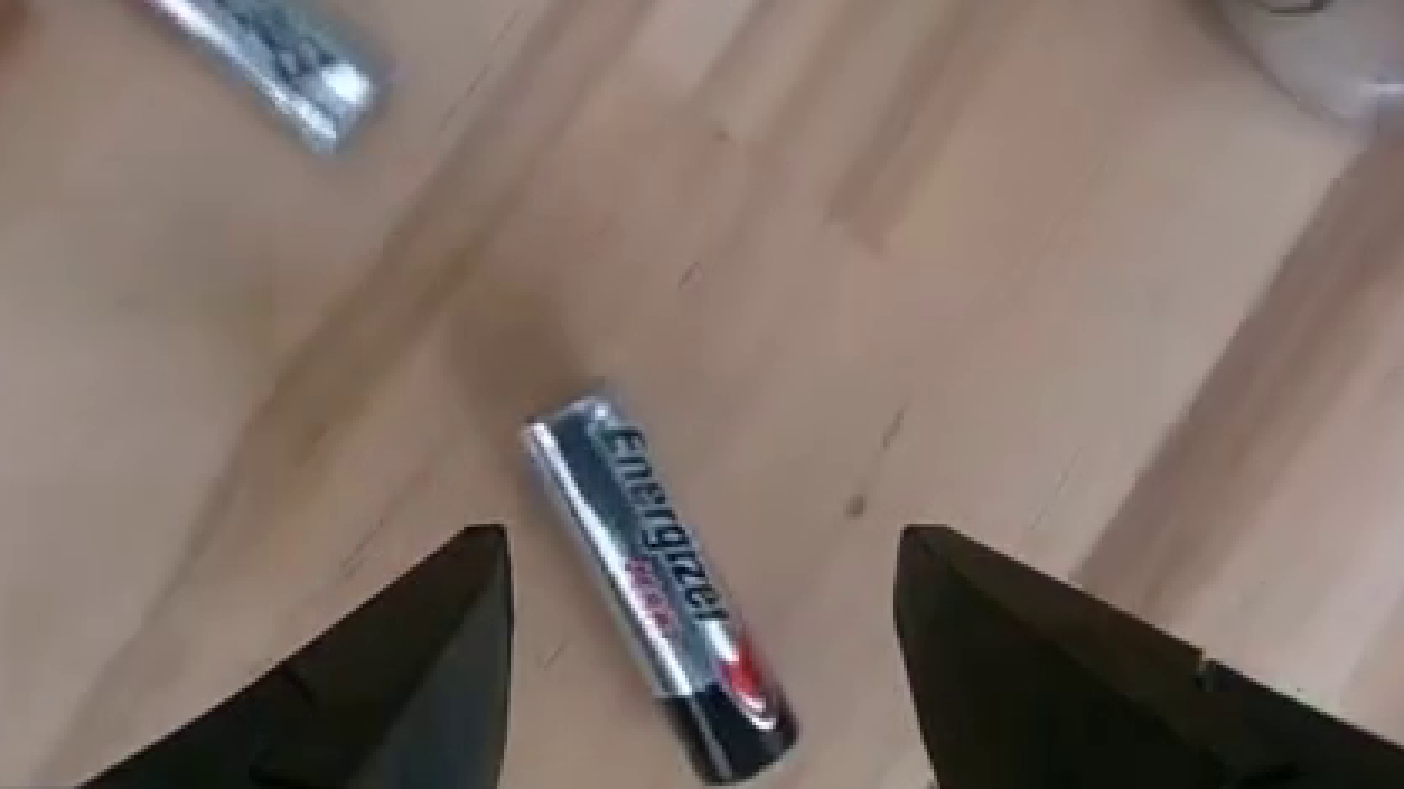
Query: Depth to the silvery battery, please. No need to be exact. Spell it out.
Result: Thirteen centimetres.
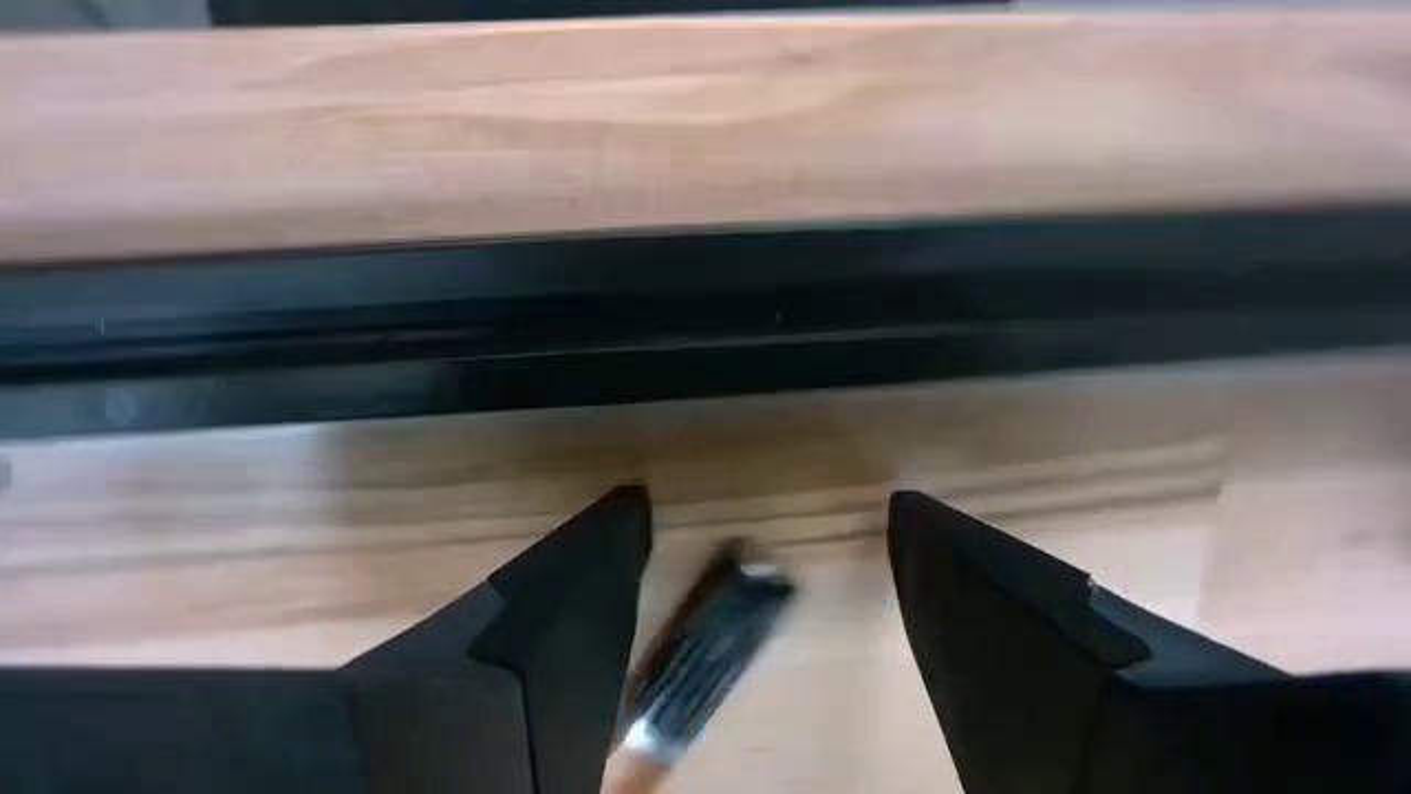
Query: Depth to the black rail, please. No need to be exact. Spell it out.
Result: Eight centimetres.
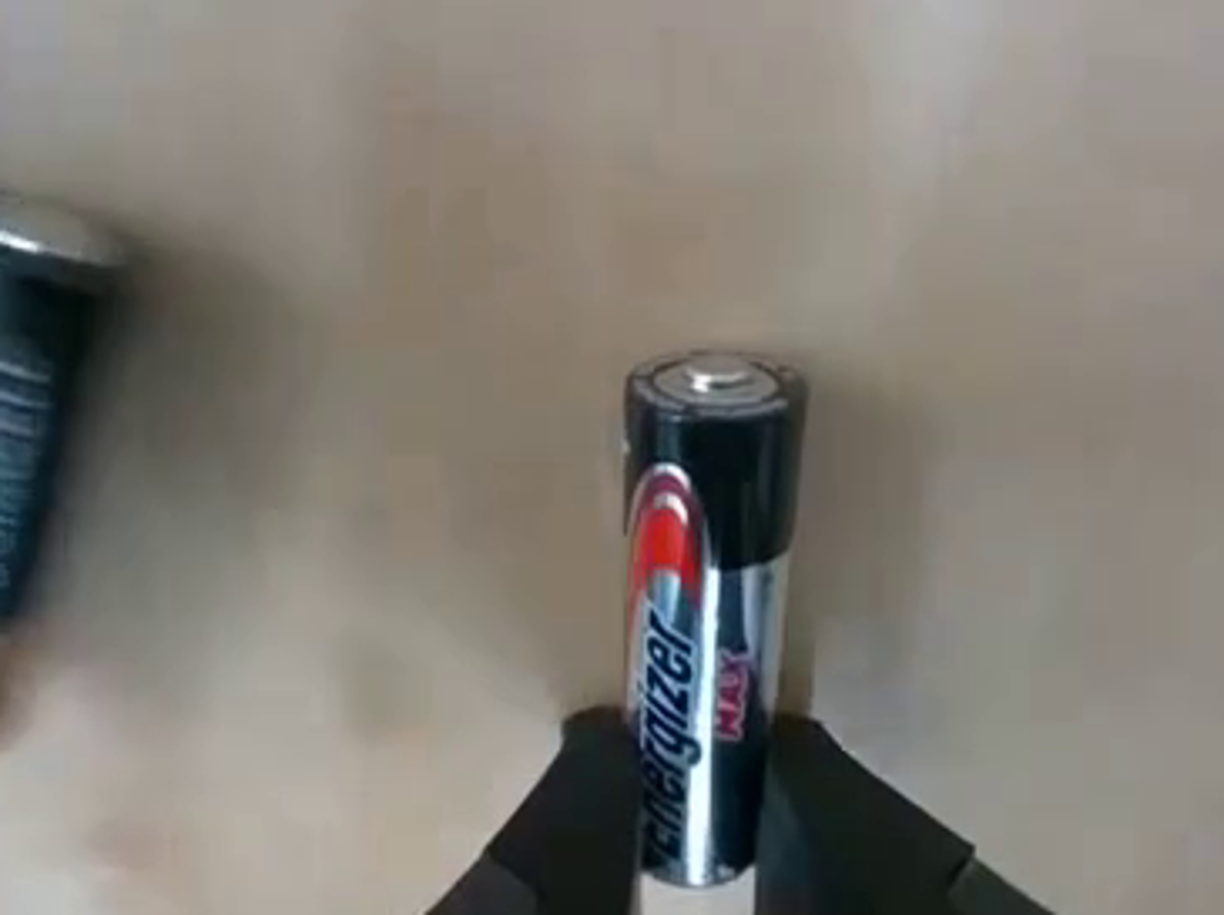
Query: Depth to the black-and-silver battery, please. No need to be exact. Spell it out.
Result: Nine centimetres.
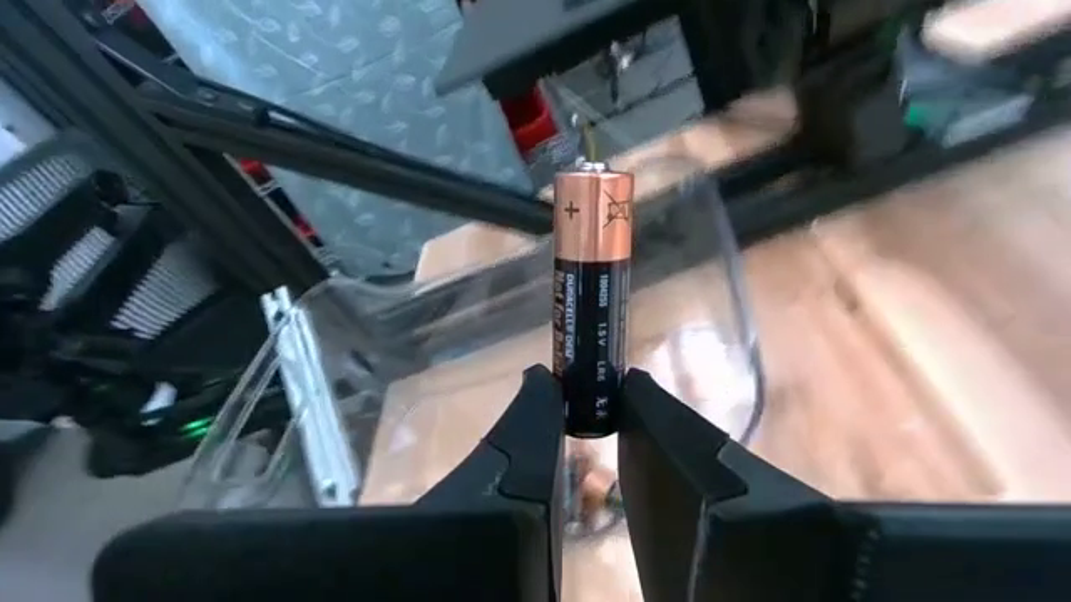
Query: Depth to the copper-topped battery, please. No need to be exact. Spell it out.
Result: Ten centimetres.
